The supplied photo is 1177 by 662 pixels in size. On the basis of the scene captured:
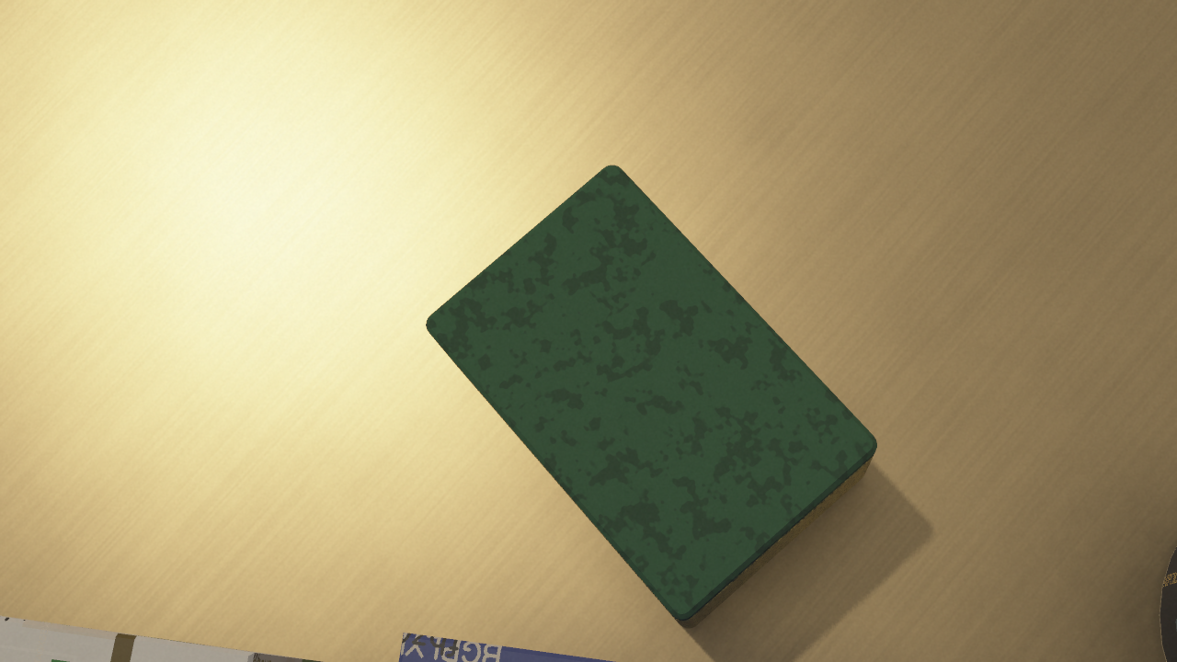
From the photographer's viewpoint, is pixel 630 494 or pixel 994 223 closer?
pixel 630 494

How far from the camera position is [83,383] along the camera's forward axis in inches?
14.98

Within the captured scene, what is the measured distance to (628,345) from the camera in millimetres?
330

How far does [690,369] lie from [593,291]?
2.8 cm

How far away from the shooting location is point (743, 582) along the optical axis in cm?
34.5

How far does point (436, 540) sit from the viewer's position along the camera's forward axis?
0.361m

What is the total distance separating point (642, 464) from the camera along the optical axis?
32.3 centimetres

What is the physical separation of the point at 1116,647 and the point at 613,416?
0.126 m

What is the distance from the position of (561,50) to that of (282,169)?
3.10 inches

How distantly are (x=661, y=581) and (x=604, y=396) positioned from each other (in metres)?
0.042

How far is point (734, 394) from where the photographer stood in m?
0.325

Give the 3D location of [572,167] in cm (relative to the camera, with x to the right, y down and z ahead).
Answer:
(-0.4, -4.2, 38.1)

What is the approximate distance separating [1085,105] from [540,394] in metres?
0.157

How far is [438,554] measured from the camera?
0.360m

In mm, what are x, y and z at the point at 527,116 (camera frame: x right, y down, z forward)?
(-16, -55, 386)

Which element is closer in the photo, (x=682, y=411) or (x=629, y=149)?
(x=682, y=411)

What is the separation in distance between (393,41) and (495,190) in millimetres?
51

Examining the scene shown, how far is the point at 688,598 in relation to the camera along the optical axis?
12.40 inches

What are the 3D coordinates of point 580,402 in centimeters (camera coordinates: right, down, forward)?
(-0.2, 1.6, 32.8)

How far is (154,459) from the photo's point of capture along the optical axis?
0.373 m

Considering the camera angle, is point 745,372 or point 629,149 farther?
point 629,149
